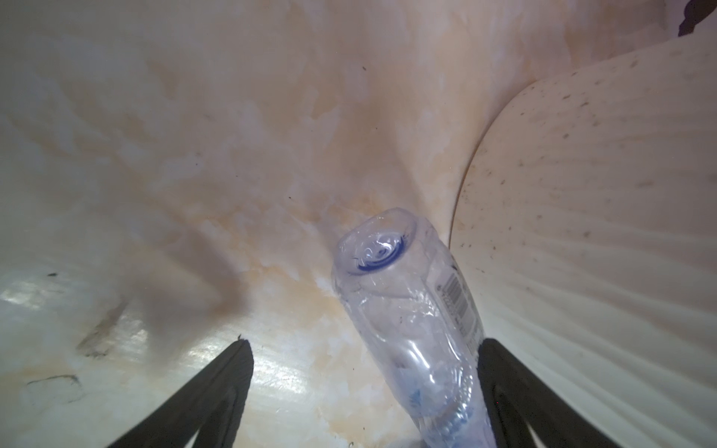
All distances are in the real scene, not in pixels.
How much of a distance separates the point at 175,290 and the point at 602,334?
0.163m

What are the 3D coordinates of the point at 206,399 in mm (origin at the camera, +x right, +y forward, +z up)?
(-43, 70, -48)

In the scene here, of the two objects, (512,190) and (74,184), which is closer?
(74,184)

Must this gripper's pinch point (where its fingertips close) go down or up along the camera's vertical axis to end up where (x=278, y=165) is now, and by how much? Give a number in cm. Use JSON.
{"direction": "up", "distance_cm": 7.0}

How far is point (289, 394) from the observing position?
12.8 cm

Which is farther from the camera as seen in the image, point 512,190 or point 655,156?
point 512,190

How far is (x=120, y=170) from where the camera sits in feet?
0.270

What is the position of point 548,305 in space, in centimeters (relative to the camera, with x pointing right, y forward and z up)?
(8.3, 11.1, -3.8)

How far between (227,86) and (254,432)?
0.484 feet

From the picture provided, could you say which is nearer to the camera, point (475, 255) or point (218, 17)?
point (218, 17)

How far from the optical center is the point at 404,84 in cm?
12.8

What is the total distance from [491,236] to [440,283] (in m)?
0.061

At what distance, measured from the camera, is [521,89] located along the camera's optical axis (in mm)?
173

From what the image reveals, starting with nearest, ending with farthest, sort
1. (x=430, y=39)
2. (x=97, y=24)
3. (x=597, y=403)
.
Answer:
(x=97, y=24)
(x=597, y=403)
(x=430, y=39)

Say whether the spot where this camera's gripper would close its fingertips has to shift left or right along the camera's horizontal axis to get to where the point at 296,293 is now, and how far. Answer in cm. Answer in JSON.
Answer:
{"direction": "left", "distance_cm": 3.1}

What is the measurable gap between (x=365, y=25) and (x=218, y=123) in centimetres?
7.6

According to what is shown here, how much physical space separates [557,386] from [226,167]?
0.566ft

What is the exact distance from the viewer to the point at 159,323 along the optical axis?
95 millimetres

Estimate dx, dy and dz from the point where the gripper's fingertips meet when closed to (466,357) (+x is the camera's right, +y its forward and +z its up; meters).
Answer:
(0.044, 0.010, -0.005)

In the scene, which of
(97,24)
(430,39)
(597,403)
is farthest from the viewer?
(430,39)

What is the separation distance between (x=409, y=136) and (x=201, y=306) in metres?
0.122

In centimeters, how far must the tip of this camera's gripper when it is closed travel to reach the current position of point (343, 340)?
4.8

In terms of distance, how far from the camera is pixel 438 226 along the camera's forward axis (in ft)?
0.520

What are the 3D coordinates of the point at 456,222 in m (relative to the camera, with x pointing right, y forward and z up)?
(0.060, 0.159, -0.005)

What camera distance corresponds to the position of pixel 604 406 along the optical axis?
9.9cm

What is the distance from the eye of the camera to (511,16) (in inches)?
6.11

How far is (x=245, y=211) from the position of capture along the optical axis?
0.103 meters
